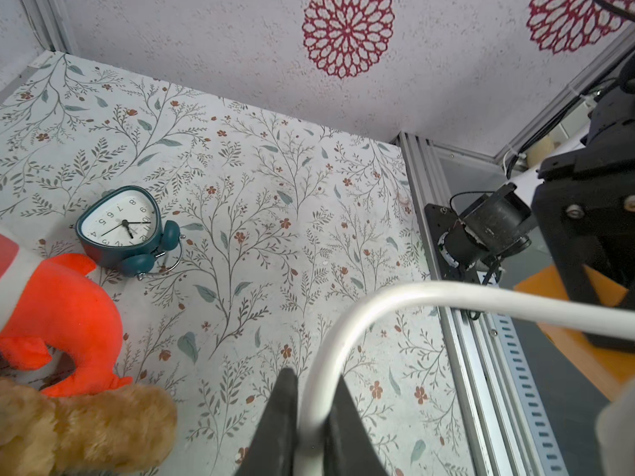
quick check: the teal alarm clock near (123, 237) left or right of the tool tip Left
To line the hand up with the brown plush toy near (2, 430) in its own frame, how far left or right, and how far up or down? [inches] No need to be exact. 8 inches left, then 4 inches down
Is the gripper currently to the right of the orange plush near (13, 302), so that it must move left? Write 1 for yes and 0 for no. 1
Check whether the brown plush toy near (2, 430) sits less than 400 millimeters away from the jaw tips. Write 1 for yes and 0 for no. 1
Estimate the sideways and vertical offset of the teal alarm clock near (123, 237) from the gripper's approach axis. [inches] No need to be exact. 8 inches left, then 3 inches down
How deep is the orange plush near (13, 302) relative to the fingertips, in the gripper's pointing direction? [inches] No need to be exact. ~5 inches
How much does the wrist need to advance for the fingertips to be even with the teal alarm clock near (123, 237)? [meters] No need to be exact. ~0.21 meters
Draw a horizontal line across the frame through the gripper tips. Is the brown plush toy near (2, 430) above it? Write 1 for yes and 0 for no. 0
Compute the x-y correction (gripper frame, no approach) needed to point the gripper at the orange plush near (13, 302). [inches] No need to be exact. 10 inches left, then 3 inches down
